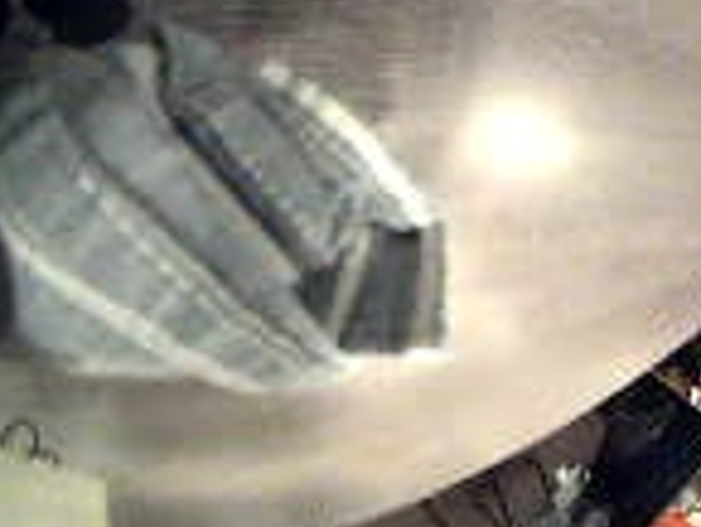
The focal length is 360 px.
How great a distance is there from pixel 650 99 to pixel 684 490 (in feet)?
8.931

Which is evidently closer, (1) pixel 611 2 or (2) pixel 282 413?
(1) pixel 611 2

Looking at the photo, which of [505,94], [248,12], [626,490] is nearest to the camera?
[248,12]

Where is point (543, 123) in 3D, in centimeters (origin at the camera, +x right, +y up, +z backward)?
(8.7, 6.7, -14.6)

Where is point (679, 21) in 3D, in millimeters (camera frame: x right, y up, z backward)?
(173, 143, -120)

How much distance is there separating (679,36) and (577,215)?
0.427 feet

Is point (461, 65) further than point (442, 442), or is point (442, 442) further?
point (442, 442)

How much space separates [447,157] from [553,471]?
2.771m

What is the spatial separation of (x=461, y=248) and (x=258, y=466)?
0.184 metres

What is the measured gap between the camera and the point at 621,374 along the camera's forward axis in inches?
10.54

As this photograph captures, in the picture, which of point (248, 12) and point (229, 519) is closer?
point (248, 12)

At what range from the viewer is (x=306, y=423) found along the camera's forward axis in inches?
8.25

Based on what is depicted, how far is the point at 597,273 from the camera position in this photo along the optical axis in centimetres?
19.7

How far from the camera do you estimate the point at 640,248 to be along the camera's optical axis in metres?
0.196

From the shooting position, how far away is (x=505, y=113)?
14.2 cm

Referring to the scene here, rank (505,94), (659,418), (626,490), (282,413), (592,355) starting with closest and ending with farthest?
(505,94) → (282,413) → (592,355) → (659,418) → (626,490)

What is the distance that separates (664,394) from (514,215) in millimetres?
2146

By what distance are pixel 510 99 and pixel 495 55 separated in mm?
21

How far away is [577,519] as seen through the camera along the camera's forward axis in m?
2.001

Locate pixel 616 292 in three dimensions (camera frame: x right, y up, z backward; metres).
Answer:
(0.186, -0.024, -0.211)

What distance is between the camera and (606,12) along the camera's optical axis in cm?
12.0

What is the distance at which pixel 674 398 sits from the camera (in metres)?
1.450

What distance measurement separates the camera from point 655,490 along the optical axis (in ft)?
5.176
